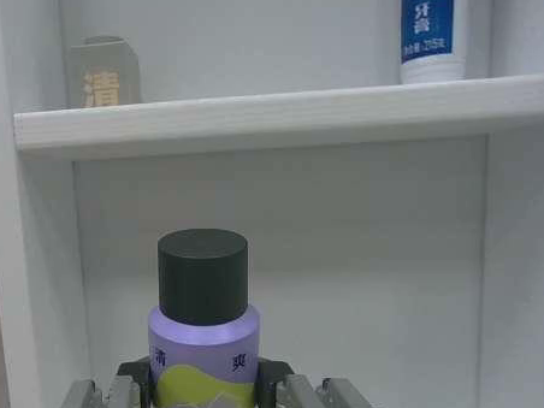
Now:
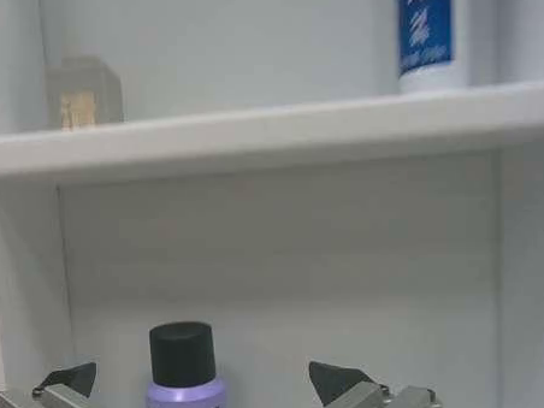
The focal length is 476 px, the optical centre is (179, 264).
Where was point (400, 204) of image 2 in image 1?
[396, 183]
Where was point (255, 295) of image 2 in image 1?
[260, 267]
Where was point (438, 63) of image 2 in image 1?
[438, 53]
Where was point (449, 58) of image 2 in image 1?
[448, 48]
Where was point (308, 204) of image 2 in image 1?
[312, 182]
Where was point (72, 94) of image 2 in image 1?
[96, 72]
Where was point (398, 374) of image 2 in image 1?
[389, 341]
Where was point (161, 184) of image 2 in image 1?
[173, 161]
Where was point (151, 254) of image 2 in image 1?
[162, 227]
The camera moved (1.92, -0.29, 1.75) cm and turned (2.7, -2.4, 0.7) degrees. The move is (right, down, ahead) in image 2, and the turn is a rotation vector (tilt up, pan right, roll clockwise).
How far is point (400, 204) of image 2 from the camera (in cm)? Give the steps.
Same point in image 1: (396, 183)
Lens distortion: small
With the camera's turn undone = (396, 183) rotated by (-2.7, 2.4, -0.7) degrees = (418, 202)
Parallax in x = 418 - 400 = 18 px
Pixels from centre = 418 - 179 = 239 px
Depth = (focal length * move right - pixels from centre * move ahead) / parallax = (476 * 1.92 - 239 * 1.75) / 18 = (913.92 - 418.25) / 18 = 495.67 / 18 = 27.5 cm
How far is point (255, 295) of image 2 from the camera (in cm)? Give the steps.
Same point in image 1: (260, 267)
Lens distortion: small
With the camera's turn undone = (260, 267) rotated by (-2.7, 2.4, -0.7) degrees = (281, 288)
Parallax in x = 281 - 255 = 26 px
Pixels from centre = 281 - 179 = 102 px
Depth = (focal length * move right - pixels from centre * move ahead) / parallax = (476 * 1.92 - 102 * 1.75) / 26 = (913.92 - 178.5) / 26 = 735.42 / 26 = 28.3 cm
